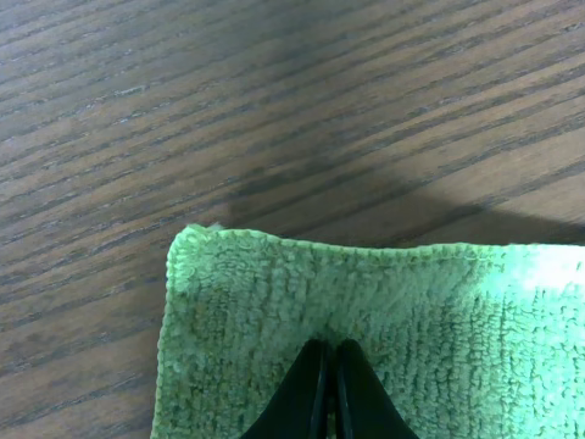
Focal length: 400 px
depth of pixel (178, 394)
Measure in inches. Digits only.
3.9
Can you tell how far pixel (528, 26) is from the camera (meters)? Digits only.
0.111
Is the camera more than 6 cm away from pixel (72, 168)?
yes
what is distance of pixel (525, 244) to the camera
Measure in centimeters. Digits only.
9.8
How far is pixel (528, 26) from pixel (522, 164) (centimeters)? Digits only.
4.4
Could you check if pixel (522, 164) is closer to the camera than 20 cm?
yes
